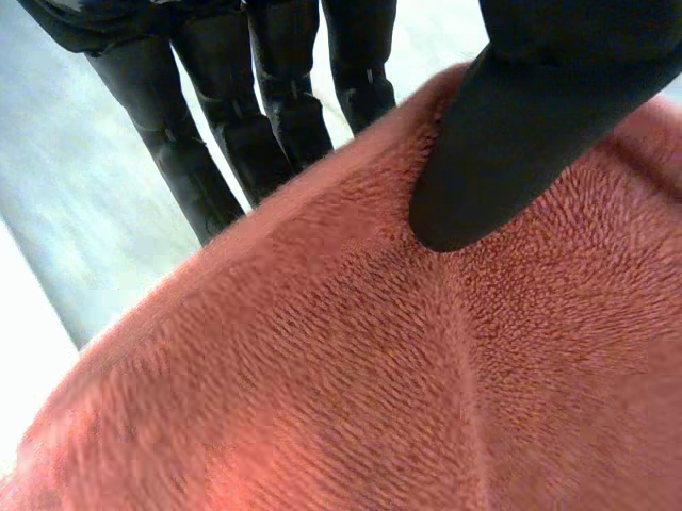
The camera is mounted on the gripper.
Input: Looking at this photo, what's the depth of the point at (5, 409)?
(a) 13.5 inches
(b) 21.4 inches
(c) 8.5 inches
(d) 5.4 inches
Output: (b) 21.4 inches
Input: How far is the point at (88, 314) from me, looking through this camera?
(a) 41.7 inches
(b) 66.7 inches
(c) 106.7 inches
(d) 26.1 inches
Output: (d) 26.1 inches
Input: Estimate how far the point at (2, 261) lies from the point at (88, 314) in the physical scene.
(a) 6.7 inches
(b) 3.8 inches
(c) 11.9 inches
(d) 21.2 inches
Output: (a) 6.7 inches
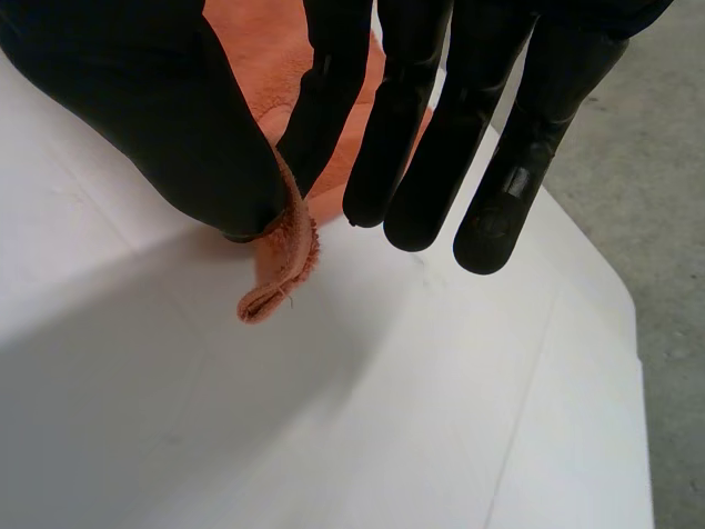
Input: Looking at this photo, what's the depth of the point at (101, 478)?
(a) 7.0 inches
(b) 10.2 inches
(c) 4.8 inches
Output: (c) 4.8 inches
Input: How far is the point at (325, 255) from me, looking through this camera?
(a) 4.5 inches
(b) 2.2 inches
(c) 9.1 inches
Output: (c) 9.1 inches
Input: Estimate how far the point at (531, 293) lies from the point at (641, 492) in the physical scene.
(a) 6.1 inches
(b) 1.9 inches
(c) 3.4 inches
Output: (a) 6.1 inches
